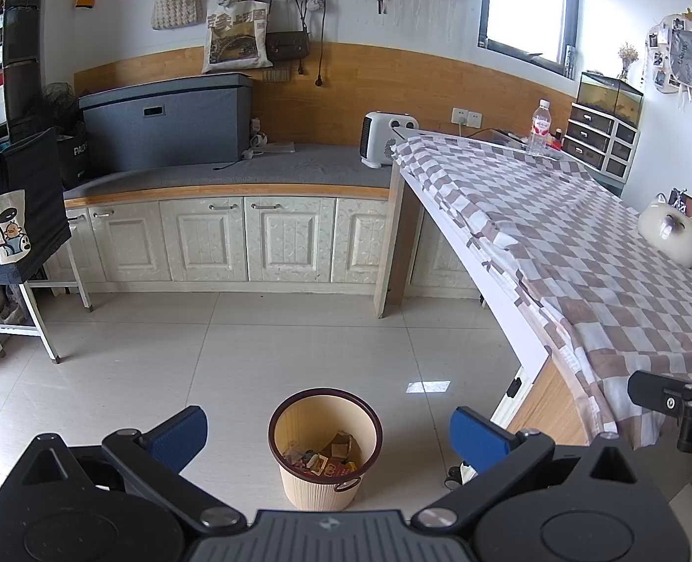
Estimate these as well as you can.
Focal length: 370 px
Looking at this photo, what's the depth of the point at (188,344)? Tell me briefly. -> The point at (188,344) lies at roughly 4.2 feet from the camera.
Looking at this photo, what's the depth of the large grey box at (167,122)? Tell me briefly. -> The large grey box at (167,122) lies at roughly 4.3 feet from the camera.
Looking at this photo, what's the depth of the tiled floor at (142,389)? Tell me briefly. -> The tiled floor at (142,389) lies at roughly 3.5 feet from the camera.
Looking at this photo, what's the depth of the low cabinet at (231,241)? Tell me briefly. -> The low cabinet at (231,241) lies at roughly 4.7 feet from the camera.
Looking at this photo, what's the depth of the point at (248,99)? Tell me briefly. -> The point at (248,99) lies at roughly 4.9 feet from the camera.
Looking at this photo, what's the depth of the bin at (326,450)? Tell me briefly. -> The bin at (326,450) lies at roughly 2.9 feet from the camera.
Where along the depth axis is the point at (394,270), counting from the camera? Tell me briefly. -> Along the camera's viewing axis, the point at (394,270) is 4.8 feet out.
